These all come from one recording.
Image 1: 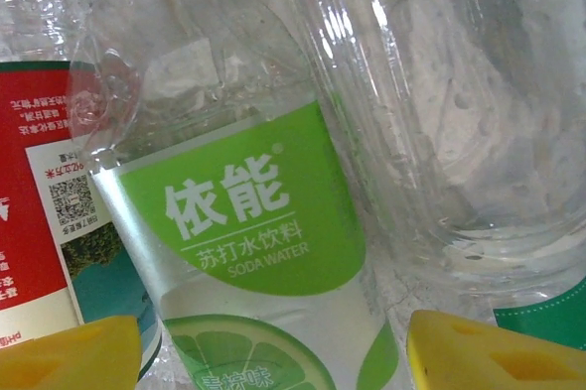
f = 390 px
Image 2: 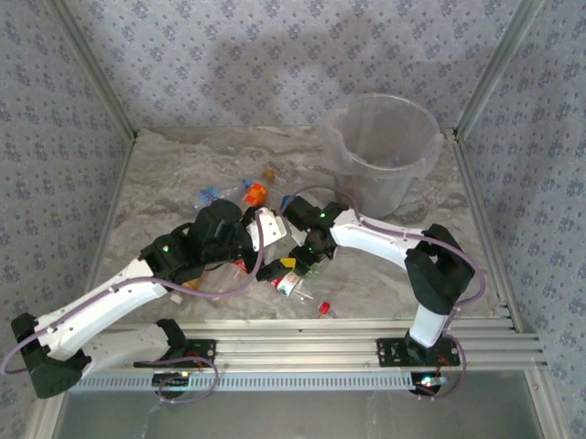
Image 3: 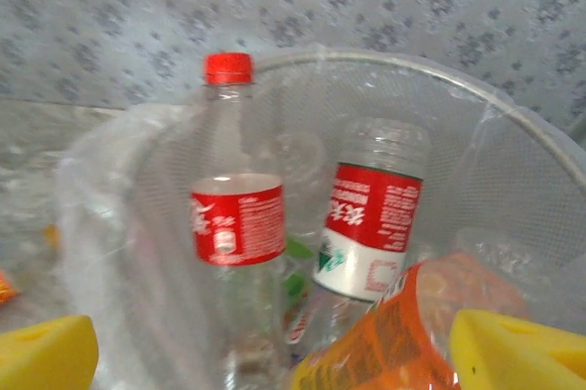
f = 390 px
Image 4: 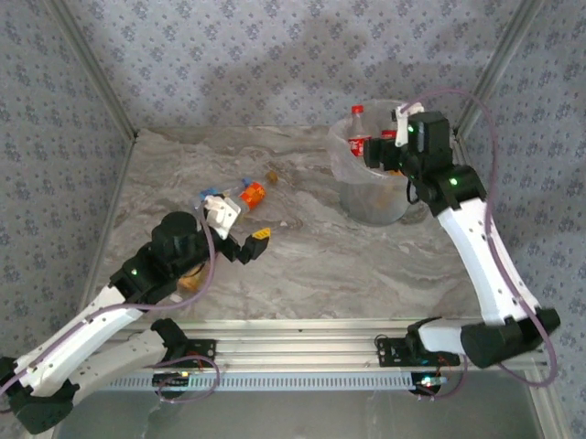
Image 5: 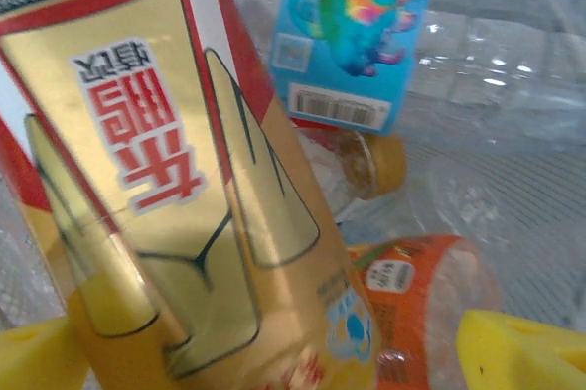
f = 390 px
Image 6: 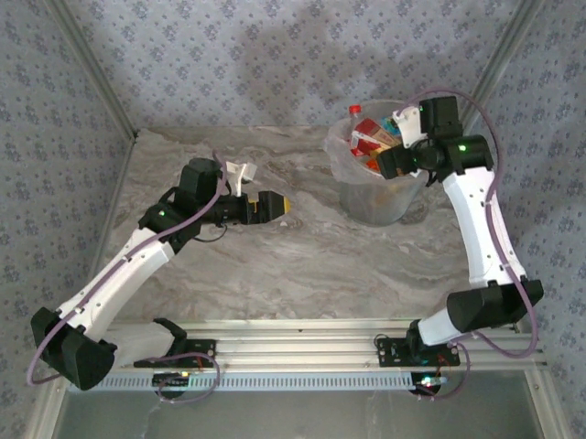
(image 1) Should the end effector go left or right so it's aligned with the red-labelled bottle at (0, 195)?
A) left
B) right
A) left
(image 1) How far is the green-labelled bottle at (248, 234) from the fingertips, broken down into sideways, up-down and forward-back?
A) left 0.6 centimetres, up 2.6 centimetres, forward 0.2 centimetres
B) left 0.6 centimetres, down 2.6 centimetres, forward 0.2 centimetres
A) left 0.6 centimetres, up 2.6 centimetres, forward 0.2 centimetres
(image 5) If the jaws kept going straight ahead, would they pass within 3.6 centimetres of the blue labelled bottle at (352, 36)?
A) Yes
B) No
B) No
